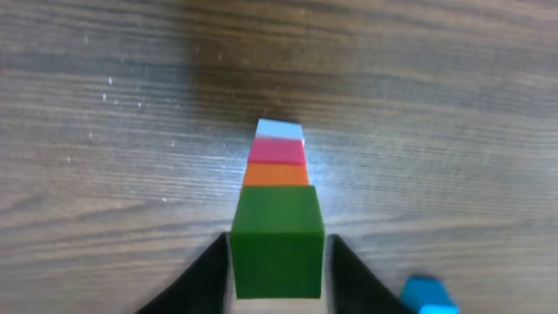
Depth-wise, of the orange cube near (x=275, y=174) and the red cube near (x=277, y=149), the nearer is the orange cube.
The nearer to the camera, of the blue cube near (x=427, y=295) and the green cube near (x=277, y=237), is the green cube.
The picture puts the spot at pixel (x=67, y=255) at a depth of 21 centimetres.
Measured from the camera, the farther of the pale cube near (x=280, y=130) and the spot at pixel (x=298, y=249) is the pale cube near (x=280, y=130).
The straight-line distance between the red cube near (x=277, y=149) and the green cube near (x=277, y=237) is 6 centimetres.
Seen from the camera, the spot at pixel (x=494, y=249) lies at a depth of 21 centimetres.
